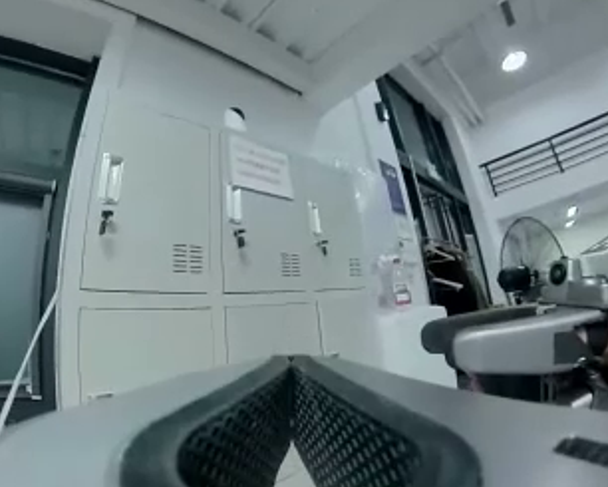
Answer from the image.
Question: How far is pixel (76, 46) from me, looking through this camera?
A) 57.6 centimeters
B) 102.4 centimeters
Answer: B

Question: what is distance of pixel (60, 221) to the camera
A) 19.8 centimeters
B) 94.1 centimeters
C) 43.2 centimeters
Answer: B

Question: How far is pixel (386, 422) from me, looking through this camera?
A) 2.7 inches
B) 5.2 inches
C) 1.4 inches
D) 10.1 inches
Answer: A

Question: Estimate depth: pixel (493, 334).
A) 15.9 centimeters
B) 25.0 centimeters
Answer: A

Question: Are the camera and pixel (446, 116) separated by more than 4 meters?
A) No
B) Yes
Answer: B

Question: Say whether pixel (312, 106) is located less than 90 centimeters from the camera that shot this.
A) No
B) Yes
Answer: A

